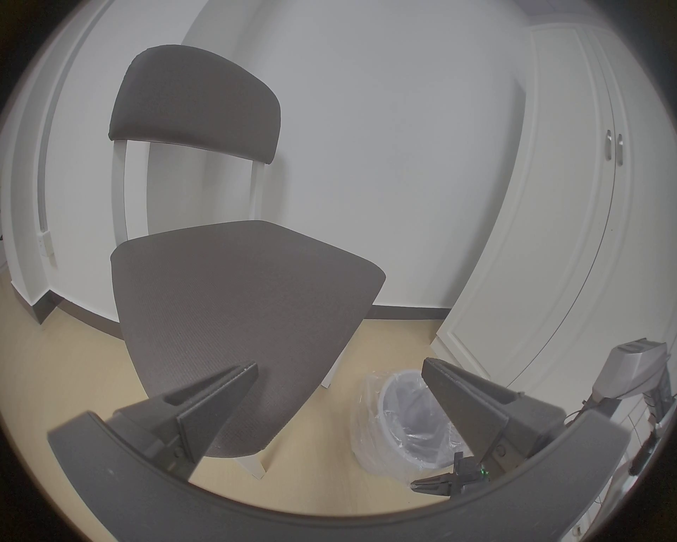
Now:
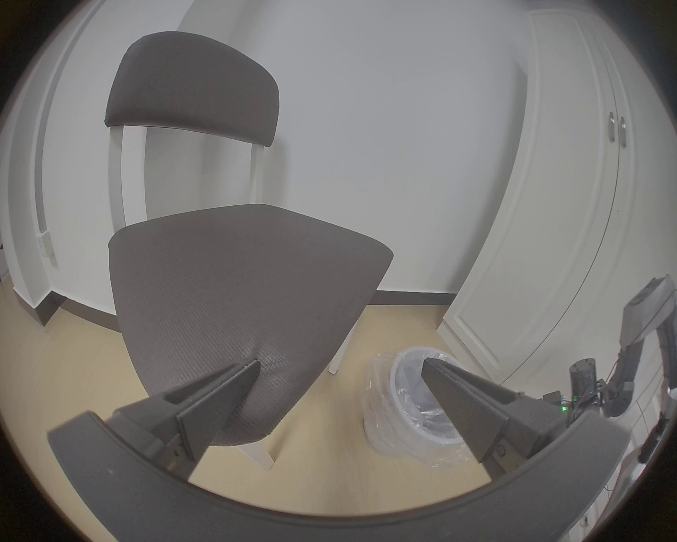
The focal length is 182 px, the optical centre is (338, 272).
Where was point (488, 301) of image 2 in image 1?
[481, 318]
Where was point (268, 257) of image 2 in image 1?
[263, 283]
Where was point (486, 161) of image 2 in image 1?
[482, 179]
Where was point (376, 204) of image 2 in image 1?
[372, 221]
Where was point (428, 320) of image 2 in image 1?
[422, 335]
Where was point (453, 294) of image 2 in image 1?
[447, 309]
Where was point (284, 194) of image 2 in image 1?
[283, 210]
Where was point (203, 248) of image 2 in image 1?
[204, 272]
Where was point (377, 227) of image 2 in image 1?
[372, 243]
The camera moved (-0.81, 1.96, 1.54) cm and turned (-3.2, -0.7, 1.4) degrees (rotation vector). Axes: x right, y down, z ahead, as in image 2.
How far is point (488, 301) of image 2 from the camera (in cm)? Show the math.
Same point in image 1: (481, 318)
Lens distortion: too large to triangulate
Estimated depth ≈ 57.4 cm
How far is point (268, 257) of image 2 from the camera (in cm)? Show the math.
Same point in image 1: (263, 283)
Lens distortion: small
Without the rotation = (263, 283) rotated by (3.2, 0.7, -1.4) degrees = (266, 275)
Disparity in y = 275 - 257 = 18 px
Pixels from centre = 275 - 272 = 3 px
Depth = (focal length × move down - pixels from centre × move ahead) / disparity = (182 × 1.96 - 3 × 1.54) / 18 = (356.72 - 4.62) / 18 = 352.1 / 18 = 19.6 cm
